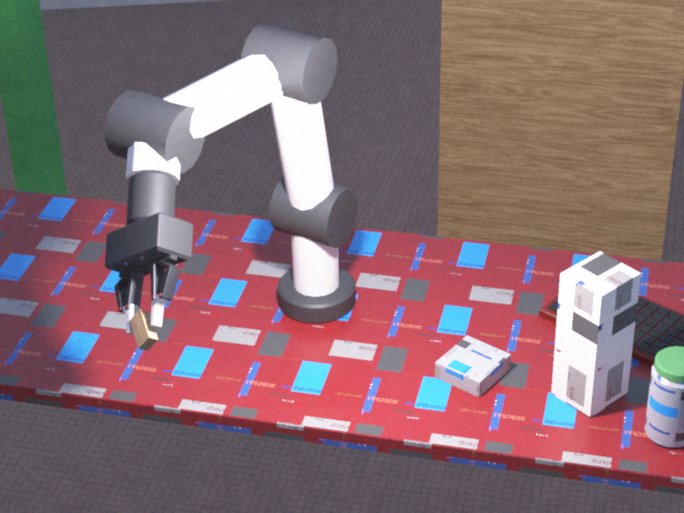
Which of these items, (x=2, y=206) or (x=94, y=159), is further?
(x=94, y=159)

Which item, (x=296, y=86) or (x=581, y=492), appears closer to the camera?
(x=296, y=86)

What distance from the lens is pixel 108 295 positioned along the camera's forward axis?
2.338m

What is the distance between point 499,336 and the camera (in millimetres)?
2229

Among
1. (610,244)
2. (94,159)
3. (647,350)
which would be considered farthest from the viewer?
(94,159)

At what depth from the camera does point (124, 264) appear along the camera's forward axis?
6.309 feet

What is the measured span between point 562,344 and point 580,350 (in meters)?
0.035

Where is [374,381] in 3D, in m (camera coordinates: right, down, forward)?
(0.046, 0.181, 2.145)

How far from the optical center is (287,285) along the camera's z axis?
2.291 m

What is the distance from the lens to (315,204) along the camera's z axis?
7.108ft

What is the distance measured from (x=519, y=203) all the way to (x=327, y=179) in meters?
1.660

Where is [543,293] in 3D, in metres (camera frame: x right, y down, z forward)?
(0.315, 0.058, 2.319)

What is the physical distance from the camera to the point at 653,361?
2.152 m

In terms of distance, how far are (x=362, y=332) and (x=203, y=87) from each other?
1.582ft

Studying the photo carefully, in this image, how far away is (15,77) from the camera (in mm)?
3780

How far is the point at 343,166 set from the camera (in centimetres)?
448.4

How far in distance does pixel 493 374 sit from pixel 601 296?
24.2 centimetres
